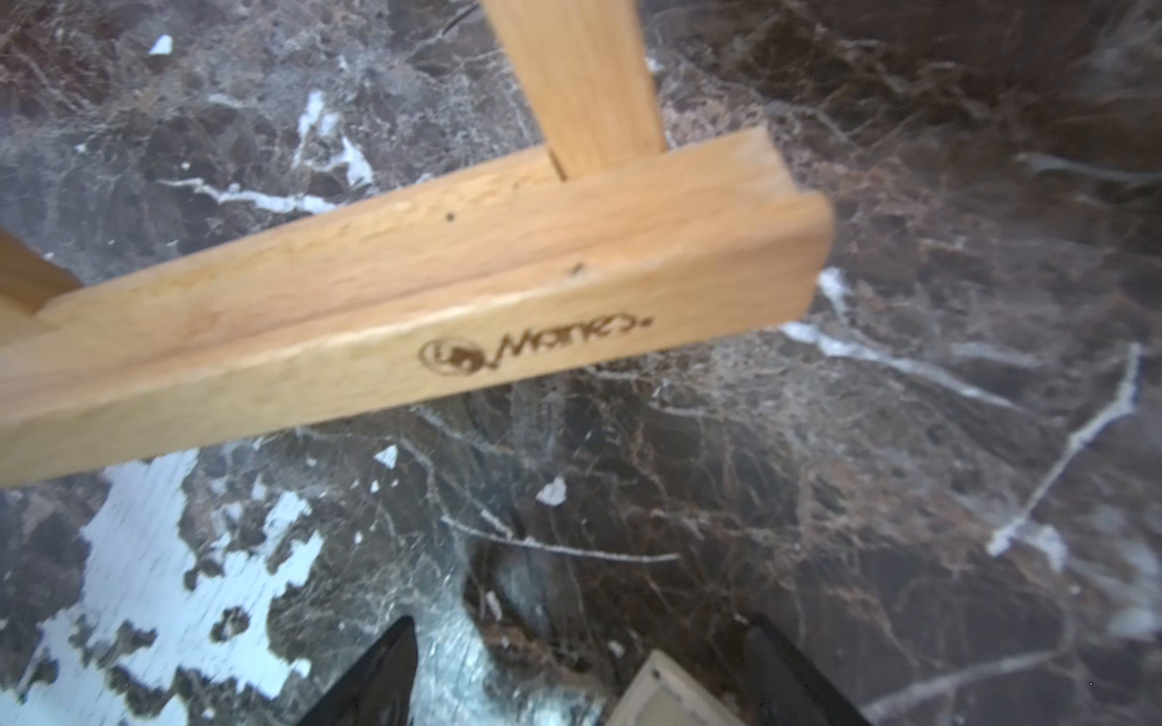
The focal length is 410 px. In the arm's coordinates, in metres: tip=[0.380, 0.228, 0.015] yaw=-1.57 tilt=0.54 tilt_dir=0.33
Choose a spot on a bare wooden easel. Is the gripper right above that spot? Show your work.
Bare wooden easel: at (595, 248)
Going straight down, the gripper lands at: (604, 573)
Error right in the picture ≈ 0.004 m
Error up in the picture ≈ 0.064 m
Picture right, in the arm's axes = (cos(yaw), sin(yaw)) = (cos(-1.57), sin(-1.57)) = (0.001, -1.000)
Picture up, in the arm's axes = (-sin(yaw), cos(yaw)) = (1.000, 0.001)
Move = error right × picture right + error up × picture up = 0.004 × (0.001, -1.000) + 0.064 × (1.000, 0.001) = (0.064, -0.004) m
Goal = tip + move = (0.380, 0.228) + (0.064, -0.004) = (0.444, 0.224) m
Length of the move = √(0.064² + (-0.004)²) = 0.064 m
Lined up (within 0.02 m)? 0.064 ≥ 0.02, so no
